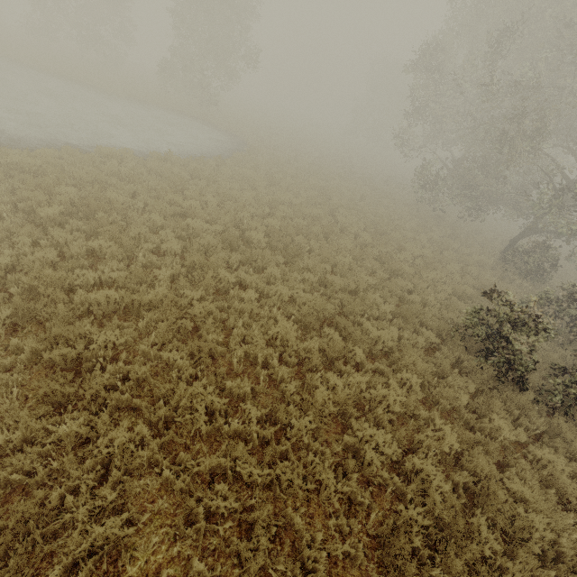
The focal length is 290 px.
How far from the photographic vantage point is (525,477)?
5.72 metres

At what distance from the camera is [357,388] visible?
616 centimetres

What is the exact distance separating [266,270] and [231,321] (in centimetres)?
303

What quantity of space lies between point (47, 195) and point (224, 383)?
7215 millimetres

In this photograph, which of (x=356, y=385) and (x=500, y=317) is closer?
(x=356, y=385)

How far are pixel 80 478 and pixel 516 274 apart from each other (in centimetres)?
1924

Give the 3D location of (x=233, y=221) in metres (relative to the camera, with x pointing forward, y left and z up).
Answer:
(10.81, 2.08, 2.52)

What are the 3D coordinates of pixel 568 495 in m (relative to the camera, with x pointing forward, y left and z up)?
(5.61, -5.45, -4.03)

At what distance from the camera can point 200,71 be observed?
969 inches

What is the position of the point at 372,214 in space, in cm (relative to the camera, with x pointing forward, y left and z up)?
(1728, -505, 446)

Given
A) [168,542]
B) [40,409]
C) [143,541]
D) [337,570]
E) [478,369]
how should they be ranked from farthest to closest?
[478,369] → [40,409] → [337,570] → [168,542] → [143,541]

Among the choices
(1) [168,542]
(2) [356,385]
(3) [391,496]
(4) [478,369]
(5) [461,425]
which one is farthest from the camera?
(4) [478,369]

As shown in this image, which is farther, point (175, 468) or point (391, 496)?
point (391, 496)

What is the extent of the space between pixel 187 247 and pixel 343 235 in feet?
24.6

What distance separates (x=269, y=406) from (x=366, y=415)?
2.22 meters

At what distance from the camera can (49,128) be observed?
539 inches

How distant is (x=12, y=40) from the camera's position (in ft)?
86.3

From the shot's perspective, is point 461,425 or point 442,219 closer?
point 461,425

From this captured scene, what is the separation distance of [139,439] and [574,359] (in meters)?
13.7

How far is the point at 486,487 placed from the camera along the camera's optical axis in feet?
16.6

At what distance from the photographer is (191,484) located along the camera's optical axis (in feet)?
12.8

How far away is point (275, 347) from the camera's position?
21.4ft
